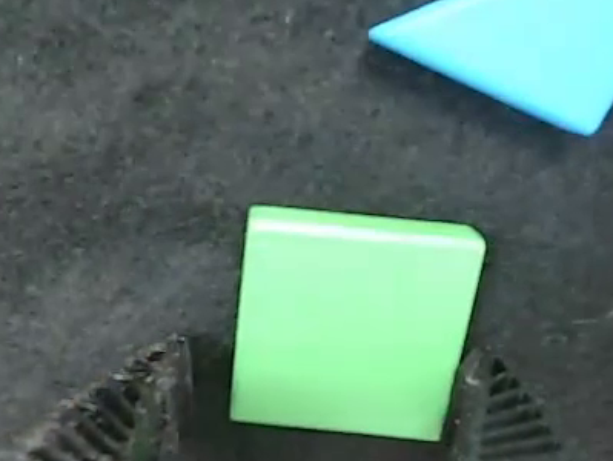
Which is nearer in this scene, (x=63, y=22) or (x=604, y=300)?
(x=63, y=22)

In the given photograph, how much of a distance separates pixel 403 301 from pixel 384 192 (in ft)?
0.06

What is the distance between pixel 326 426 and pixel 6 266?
6.2 cm

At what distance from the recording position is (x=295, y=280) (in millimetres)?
113

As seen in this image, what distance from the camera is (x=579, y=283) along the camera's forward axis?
12.4cm

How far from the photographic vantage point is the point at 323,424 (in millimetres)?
121

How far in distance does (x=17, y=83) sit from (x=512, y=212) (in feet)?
0.27

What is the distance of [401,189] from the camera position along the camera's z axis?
0.383 ft

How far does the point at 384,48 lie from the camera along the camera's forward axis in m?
0.11

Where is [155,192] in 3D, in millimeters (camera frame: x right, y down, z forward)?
(-25, -6, 113)

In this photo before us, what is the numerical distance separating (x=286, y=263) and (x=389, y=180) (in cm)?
2.2

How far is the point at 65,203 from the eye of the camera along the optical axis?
113 millimetres

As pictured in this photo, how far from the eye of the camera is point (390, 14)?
109mm

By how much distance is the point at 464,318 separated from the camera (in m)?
0.12

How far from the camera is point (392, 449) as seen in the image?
0.429 feet

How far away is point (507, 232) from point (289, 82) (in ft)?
0.14

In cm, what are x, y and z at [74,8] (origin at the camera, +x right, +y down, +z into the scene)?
(-3.5, -3.4, 10.4)

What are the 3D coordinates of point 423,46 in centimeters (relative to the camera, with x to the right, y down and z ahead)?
(1.7, -2.7, 10.5)

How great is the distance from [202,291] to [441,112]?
4.9cm
